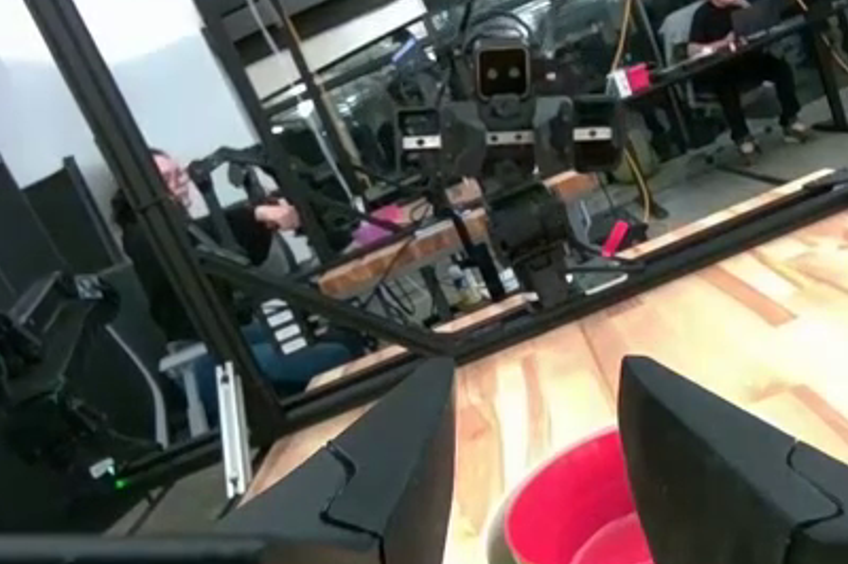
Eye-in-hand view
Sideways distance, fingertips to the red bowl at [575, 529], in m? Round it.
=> Close to 0.03 m right.
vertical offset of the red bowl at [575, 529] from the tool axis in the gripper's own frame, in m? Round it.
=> The gripper should go 0.18 m down.
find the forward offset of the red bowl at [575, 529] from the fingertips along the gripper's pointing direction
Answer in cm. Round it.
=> Still 18 cm.
